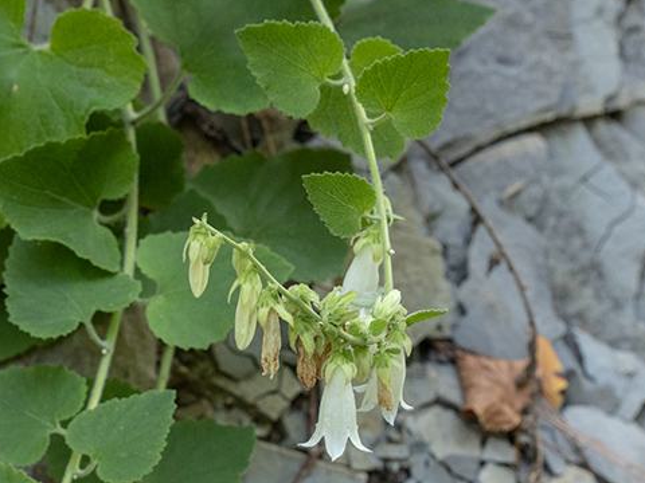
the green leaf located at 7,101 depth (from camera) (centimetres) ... 59.0
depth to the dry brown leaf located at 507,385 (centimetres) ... 72.6
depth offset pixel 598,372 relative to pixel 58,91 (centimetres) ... 20.1
